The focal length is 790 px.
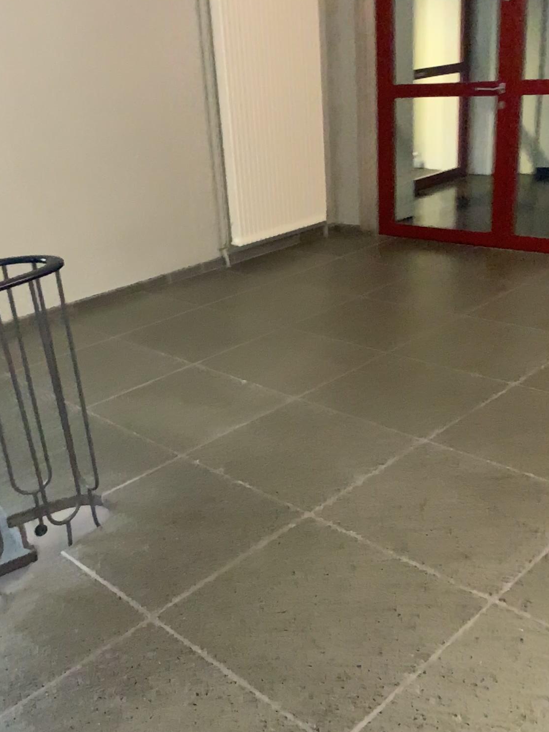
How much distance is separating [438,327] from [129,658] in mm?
2727

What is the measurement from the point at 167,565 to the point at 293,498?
535mm

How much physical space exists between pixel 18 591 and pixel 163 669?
2.01ft

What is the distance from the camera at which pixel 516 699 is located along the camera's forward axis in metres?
1.85

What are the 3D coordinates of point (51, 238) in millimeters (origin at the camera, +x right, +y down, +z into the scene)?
(-1365, -779, 4838)

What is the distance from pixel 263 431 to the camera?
3.26 meters

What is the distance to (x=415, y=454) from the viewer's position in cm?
300

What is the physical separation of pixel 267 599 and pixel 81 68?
366cm

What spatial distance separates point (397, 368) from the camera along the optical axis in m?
3.79

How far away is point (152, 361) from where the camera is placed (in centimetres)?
410

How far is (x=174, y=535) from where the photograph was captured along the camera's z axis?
261 centimetres

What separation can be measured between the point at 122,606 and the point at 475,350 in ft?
7.64

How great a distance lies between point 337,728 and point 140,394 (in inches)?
85.2

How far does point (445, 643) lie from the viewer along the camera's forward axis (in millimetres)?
2048

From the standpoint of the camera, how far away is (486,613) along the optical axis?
2140 mm

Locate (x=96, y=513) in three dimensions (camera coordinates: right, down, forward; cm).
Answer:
(-63, 52, 277)

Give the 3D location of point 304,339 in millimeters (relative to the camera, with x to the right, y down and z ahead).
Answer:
(160, -143, 4253)

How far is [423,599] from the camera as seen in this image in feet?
7.29
